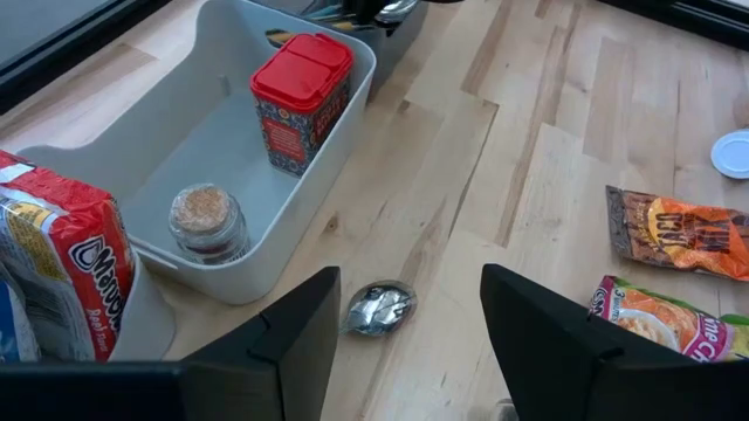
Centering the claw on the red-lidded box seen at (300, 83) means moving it 59 mm left and 51 mm up.
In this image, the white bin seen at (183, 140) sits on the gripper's left.
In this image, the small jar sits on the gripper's left.
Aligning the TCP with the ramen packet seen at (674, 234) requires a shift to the right.
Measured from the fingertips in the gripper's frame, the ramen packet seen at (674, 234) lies 232 mm right, 65 mm down and 187 mm forward.
